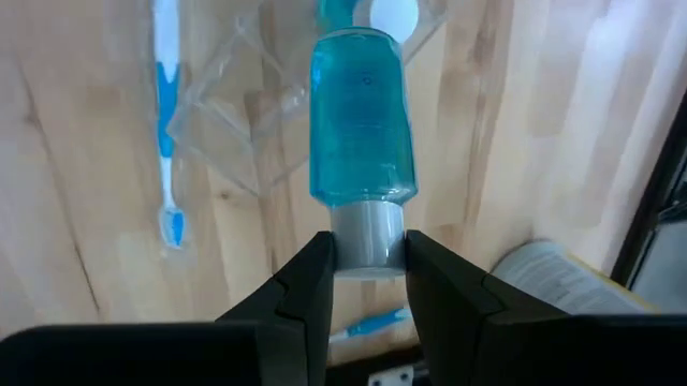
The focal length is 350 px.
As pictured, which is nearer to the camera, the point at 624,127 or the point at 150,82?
the point at 150,82

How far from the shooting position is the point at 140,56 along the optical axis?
0.206m

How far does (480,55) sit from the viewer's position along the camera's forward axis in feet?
0.870

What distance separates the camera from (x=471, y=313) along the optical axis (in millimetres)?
63

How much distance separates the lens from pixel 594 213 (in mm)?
376

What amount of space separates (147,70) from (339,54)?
5.97 inches

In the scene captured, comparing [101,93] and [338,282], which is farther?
[338,282]

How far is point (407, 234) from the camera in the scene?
0.103 metres

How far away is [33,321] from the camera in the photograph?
253 millimetres

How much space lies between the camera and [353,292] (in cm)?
32.7

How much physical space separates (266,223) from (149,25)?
15.1 cm

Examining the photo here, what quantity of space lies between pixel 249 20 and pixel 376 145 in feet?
0.510

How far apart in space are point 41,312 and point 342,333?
24.2 centimetres

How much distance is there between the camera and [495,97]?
0.284 meters

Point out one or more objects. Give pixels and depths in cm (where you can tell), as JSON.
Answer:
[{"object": "clear pouch", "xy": [268, 118]}, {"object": "blue tube", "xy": [361, 118], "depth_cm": 11.0}]

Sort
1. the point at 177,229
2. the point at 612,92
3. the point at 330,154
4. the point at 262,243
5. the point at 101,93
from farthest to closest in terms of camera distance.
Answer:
the point at 612,92 → the point at 262,243 → the point at 177,229 → the point at 101,93 → the point at 330,154

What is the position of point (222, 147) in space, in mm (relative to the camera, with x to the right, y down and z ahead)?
(-82, -29, 241)

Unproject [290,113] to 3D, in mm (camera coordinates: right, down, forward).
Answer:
(-36, -54, 245)
